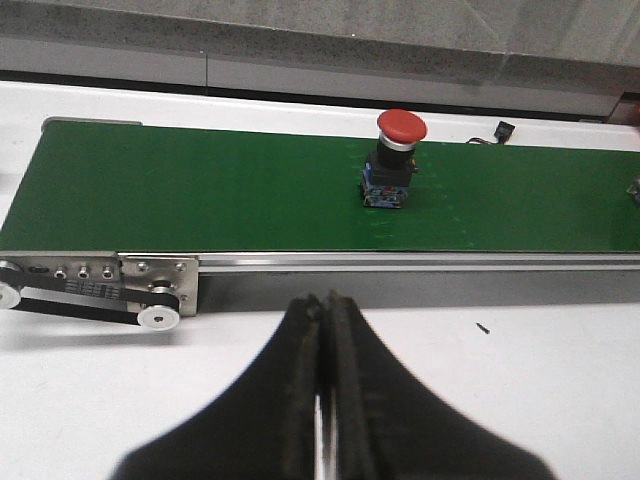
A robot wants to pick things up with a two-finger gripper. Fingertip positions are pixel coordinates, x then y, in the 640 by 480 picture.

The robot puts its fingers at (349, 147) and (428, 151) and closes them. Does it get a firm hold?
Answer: Yes

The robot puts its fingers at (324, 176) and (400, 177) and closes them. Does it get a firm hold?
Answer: No

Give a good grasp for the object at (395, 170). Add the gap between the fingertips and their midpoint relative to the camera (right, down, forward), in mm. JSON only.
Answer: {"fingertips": [[357, 154], [426, 156]], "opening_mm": 58, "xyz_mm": [56, -49, 384]}

